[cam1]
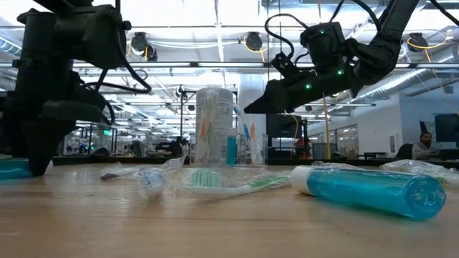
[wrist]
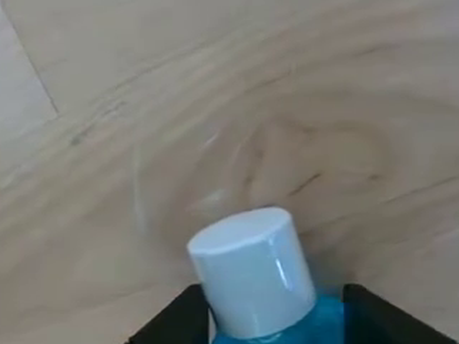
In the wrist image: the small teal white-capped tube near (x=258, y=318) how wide roughly 22 mm
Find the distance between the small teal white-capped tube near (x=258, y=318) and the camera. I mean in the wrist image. roughly 96 mm
